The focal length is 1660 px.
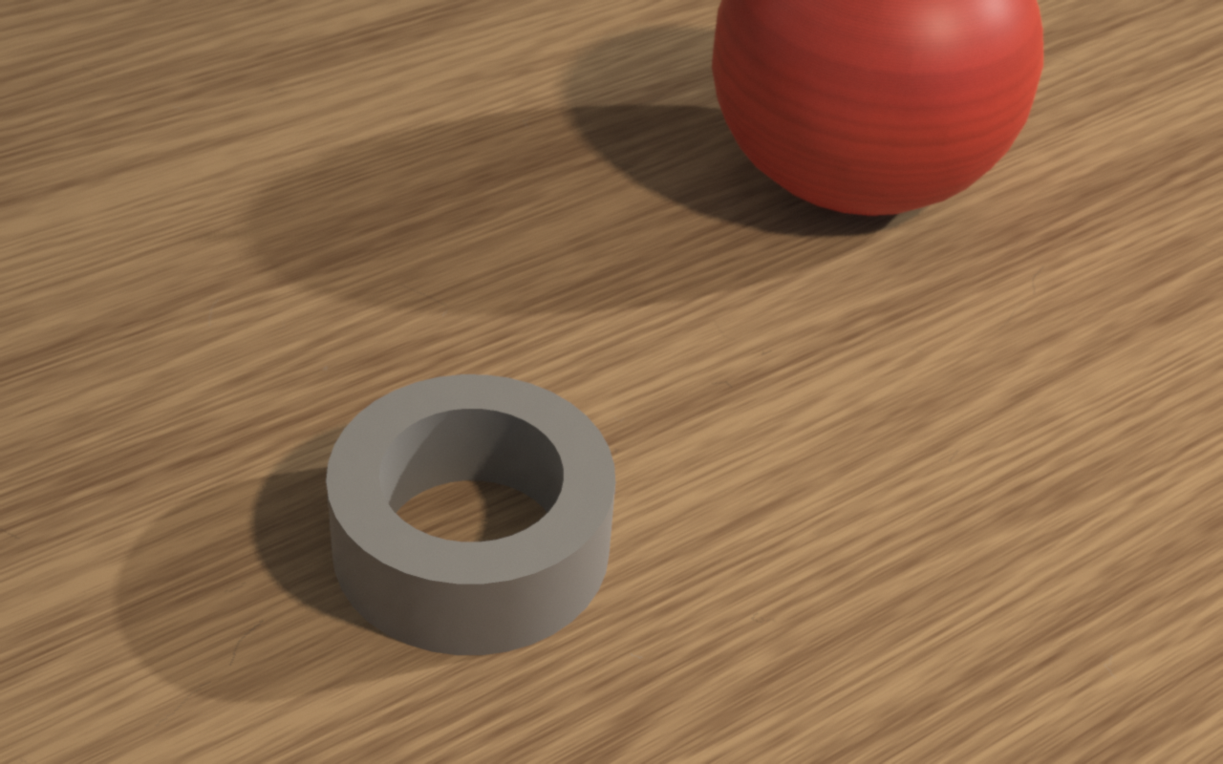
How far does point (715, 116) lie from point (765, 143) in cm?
5.3

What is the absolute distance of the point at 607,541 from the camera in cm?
29.2

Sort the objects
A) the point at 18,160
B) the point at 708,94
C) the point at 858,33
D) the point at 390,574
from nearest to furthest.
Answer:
the point at 390,574 → the point at 858,33 → the point at 18,160 → the point at 708,94

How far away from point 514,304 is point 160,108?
0.109 m

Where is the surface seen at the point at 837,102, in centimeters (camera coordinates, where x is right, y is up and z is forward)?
(4.6, 5.7, 34.0)

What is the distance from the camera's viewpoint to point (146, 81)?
1.323 feet

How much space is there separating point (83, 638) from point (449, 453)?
2.82 inches

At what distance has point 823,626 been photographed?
29.4 centimetres

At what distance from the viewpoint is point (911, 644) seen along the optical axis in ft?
0.958

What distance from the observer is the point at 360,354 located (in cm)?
33.7

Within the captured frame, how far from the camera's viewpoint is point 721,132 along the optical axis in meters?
0.403

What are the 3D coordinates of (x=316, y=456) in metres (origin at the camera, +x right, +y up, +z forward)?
(-0.056, -0.014, 0.316)

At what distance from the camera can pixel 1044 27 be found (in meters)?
0.448

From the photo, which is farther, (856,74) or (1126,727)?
(856,74)

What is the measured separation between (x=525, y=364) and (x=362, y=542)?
2.88 inches

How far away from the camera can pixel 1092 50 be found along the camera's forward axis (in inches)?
17.34

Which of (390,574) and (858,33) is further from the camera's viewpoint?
(858,33)

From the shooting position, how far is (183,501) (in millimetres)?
306

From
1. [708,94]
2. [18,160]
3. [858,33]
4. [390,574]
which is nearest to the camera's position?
[390,574]

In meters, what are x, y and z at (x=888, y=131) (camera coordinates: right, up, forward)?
(0.057, 0.051, 0.341)

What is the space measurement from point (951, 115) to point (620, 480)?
0.103 meters
